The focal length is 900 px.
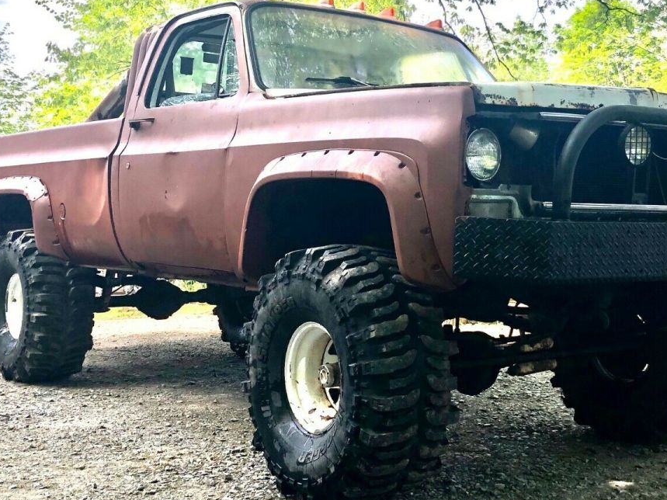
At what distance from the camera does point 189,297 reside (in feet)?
22.4

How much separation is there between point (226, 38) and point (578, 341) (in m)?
2.41

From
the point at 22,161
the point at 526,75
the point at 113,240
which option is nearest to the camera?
the point at 113,240

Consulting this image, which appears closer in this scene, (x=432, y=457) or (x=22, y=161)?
(x=432, y=457)

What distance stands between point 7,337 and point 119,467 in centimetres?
300

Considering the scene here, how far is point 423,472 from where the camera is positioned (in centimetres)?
361

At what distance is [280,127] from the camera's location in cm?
412

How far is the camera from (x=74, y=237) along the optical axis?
6055 millimetres

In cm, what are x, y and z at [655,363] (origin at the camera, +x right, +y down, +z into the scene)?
(165, 58, 458)

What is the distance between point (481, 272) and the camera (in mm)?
3193

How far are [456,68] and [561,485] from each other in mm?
2516

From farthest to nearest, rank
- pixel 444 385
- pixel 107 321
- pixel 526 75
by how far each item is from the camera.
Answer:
pixel 526 75 > pixel 107 321 > pixel 444 385

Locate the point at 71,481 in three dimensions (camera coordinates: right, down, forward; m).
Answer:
(-1.19, 1.05, 4.22)

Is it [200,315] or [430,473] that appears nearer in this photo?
[430,473]

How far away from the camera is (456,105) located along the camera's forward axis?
328 centimetres

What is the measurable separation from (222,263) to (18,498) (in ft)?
4.59

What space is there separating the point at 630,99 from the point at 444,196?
2.93 feet

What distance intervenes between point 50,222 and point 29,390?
1.21m

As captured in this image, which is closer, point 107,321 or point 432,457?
point 432,457

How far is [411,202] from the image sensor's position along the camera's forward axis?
11.0 feet

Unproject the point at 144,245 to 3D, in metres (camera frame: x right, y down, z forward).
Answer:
(-1.08, -0.03, 5.25)

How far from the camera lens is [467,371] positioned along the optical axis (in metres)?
4.13

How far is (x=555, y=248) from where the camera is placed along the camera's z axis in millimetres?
3186
